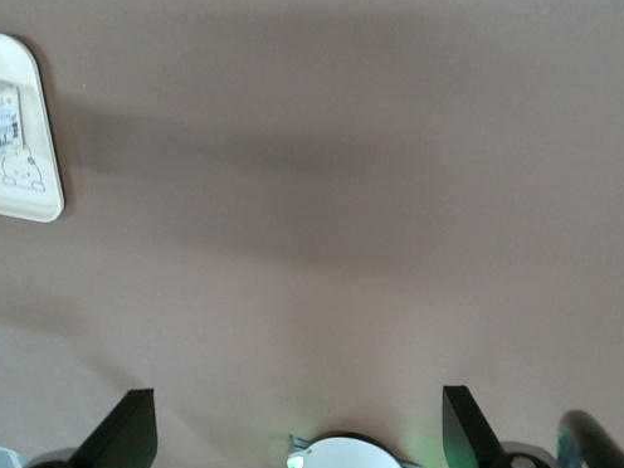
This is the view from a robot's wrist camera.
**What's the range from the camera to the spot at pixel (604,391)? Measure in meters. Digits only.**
0.529

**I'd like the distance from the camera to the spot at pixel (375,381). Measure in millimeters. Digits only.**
610

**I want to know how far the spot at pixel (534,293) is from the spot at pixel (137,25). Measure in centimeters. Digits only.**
47.8

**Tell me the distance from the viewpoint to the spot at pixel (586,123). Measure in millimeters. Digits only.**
404

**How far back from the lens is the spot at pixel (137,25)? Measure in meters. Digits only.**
0.469

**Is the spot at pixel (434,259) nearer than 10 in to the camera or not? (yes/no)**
No.

